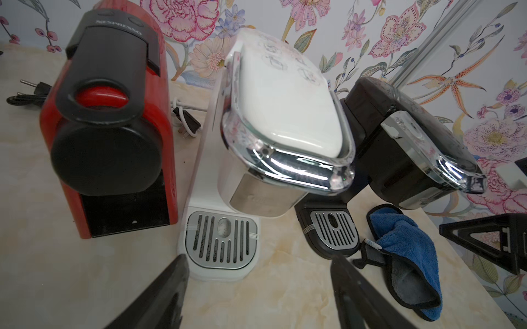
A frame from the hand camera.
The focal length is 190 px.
Please estimate how far the silver slotted grille located at <220, 240> lies from the white machine located at <277, 150>. In meters, please. A rough figure will do. Format: JSON
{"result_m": 0.21}
Estimate the distance from the camera to the white machine located at <277, 150>. In meters, please. A rough figure will do. Format: JSON
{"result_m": 0.10}
Along whichever side is longest, how long is the silver slotted grille located at <220, 240>, in meters? A rough figure will do. Format: JSON
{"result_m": 0.10}
Which is nearer to us in this shot, the cloth or the black coffee machine located at <414, 163>? Format: JSON
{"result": "black coffee machine"}
